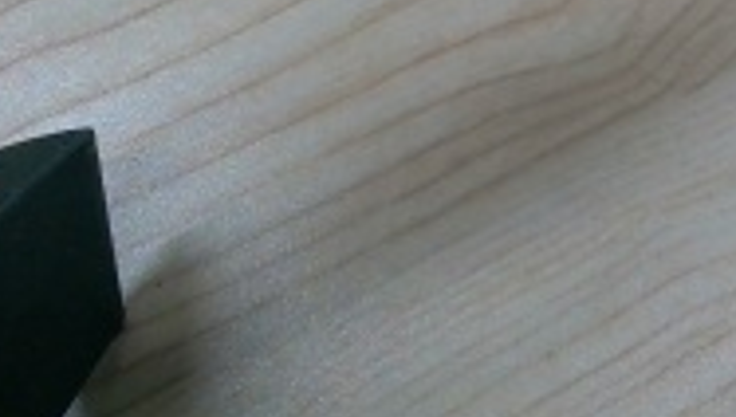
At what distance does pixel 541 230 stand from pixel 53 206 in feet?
0.18

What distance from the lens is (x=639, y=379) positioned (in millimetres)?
97

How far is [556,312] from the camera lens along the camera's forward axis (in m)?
0.10

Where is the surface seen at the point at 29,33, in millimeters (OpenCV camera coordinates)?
(-46, -24, 120)

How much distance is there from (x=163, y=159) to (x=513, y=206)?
1.77 inches

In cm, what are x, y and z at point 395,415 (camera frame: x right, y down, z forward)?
(0.3, 2.3, 9.8)

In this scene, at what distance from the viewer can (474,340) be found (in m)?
0.10

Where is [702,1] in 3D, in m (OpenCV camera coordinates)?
(0.048, -0.029, 0.115)

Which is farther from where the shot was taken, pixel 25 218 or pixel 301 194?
pixel 301 194

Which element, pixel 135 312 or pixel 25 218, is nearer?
pixel 25 218

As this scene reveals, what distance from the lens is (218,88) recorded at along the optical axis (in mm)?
115

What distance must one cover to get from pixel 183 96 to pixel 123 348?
3.3 cm

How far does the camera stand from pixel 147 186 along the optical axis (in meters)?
0.11

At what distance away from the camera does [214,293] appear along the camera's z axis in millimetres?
105

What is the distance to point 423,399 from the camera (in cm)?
9.9

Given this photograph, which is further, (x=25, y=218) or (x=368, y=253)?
(x=368, y=253)

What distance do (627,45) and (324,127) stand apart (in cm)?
4.3

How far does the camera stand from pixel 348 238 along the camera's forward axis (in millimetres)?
106

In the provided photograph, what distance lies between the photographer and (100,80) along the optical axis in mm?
117

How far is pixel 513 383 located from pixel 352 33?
0.05 m

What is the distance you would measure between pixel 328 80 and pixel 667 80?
4.6 cm
